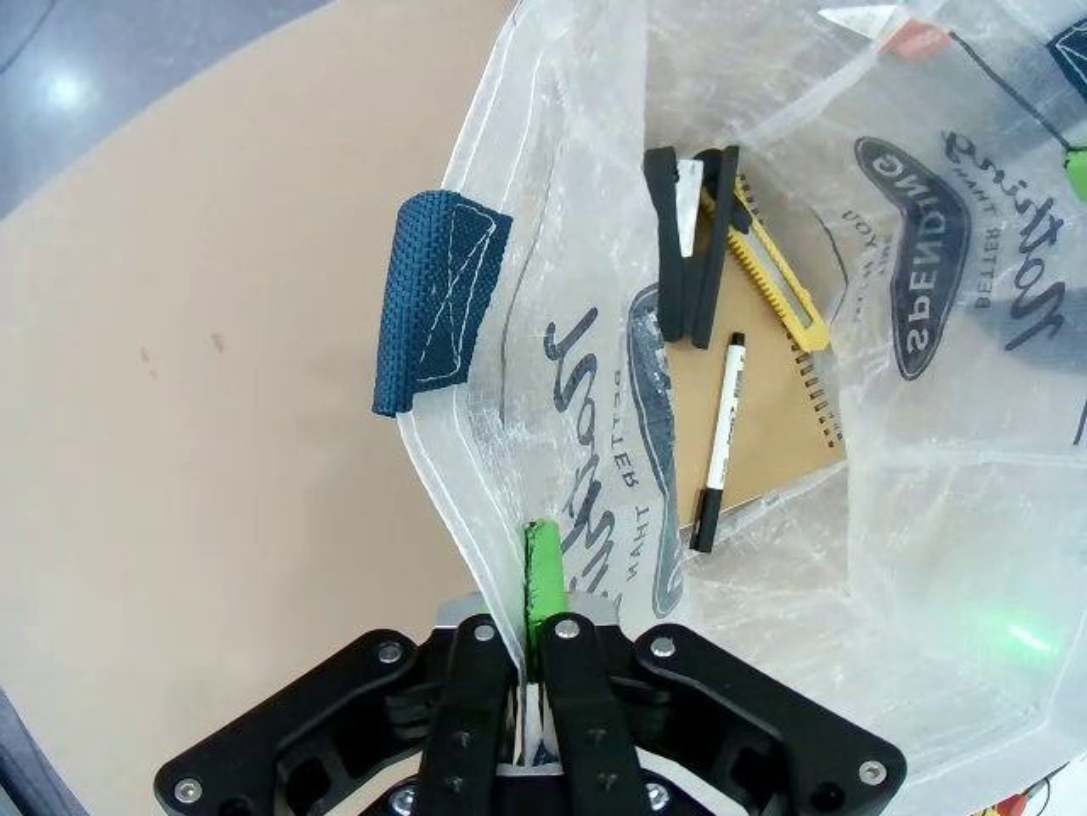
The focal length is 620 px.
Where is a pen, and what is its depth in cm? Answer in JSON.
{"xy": [717, 446], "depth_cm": 35.8}
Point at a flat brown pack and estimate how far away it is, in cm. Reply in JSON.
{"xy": [773, 410], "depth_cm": 37.2}
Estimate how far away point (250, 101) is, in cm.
34.2
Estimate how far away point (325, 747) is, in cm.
8.6
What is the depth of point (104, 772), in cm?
36.0
